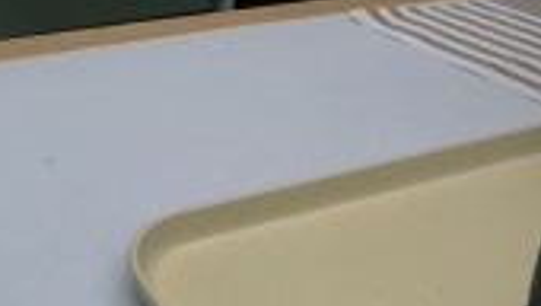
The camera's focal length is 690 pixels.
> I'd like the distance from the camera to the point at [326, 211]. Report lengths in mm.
Roughly 308 millimetres
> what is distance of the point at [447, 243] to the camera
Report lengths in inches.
Roughly 11.6 inches
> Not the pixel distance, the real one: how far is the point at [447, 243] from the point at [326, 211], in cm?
Roughly 5.0 centimetres
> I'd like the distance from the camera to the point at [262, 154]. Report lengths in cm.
Roughly 35.8 centimetres
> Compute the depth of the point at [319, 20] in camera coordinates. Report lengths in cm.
Roughly 57.4 centimetres
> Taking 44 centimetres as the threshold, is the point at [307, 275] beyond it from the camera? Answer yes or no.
No
